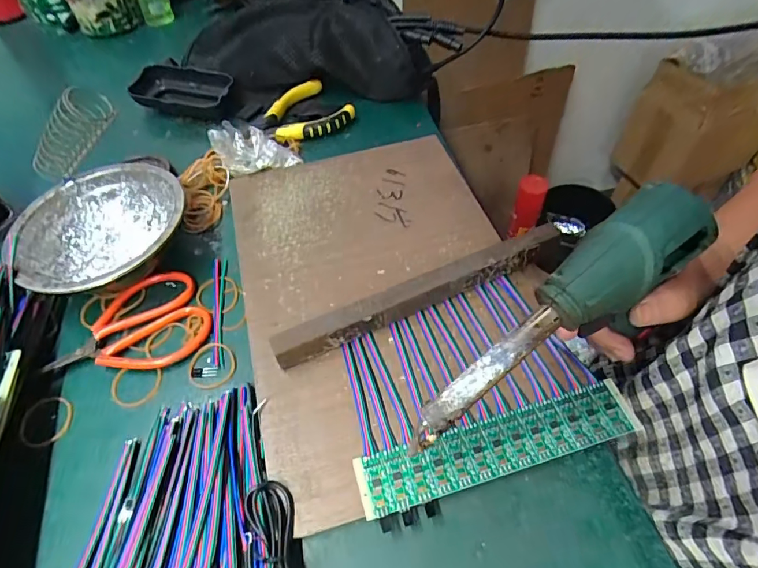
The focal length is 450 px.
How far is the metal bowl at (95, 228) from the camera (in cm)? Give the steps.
Edge pixels: (6, 238), (184, 205)
Real size ≈ 14.3 cm
Apparent size = √((184 − 6)² + (238 − 205)²) = 181 px
Distance from the camera = focal length × real size ÷ apparent size = 450 × 14.3 ÷ 181 = 35.6 cm
